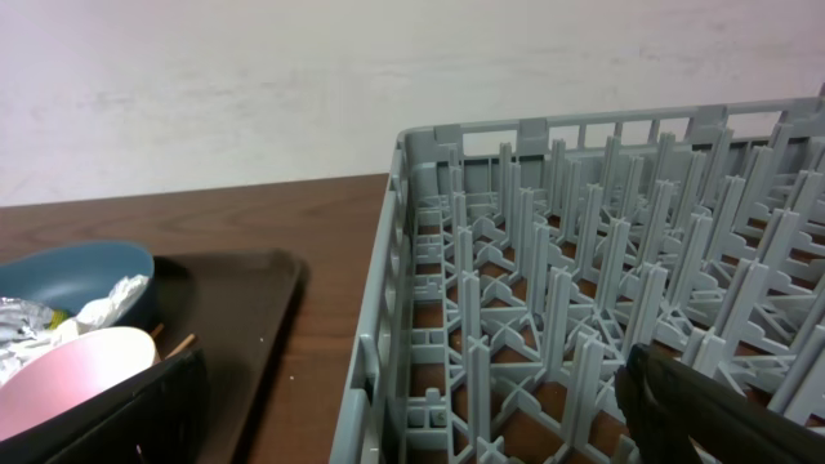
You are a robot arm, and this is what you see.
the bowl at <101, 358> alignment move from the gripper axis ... left by 0.18 metres, then down by 0.09 metres
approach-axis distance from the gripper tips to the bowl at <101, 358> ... 0.11 metres
